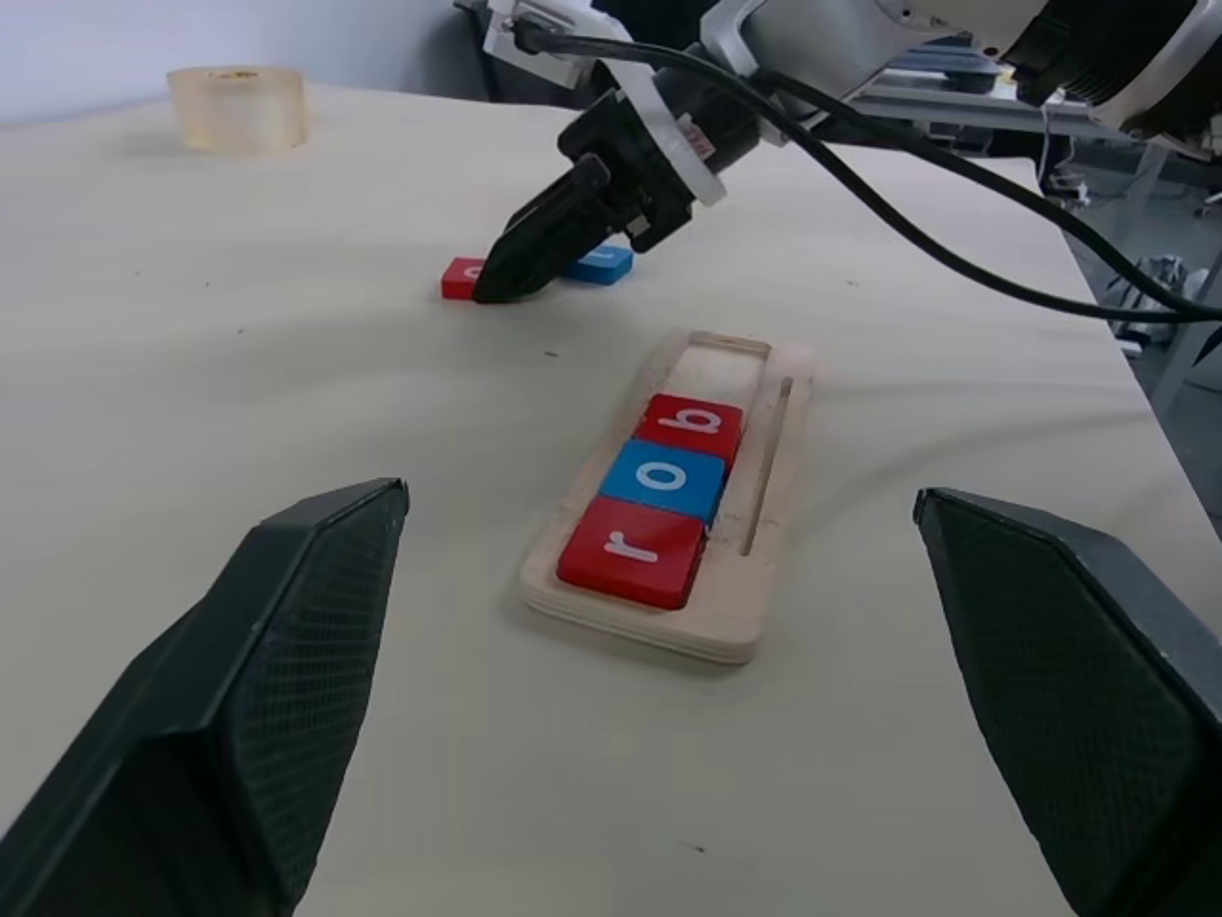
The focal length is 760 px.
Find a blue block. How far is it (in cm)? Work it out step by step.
Position in the image: (655, 476)
Edge pixels: (615, 463), (720, 493)
Size in pixels = sqrt((720 - 615)**2 + (493 - 463)**2) = 109 px
True size ~ 3.4 cm
Depth = focal length * true size / size in pixels = 760 * 3.4 / 109 = 23.7 cm
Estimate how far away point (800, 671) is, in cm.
18.6
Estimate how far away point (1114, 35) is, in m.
0.246
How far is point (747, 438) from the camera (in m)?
0.264
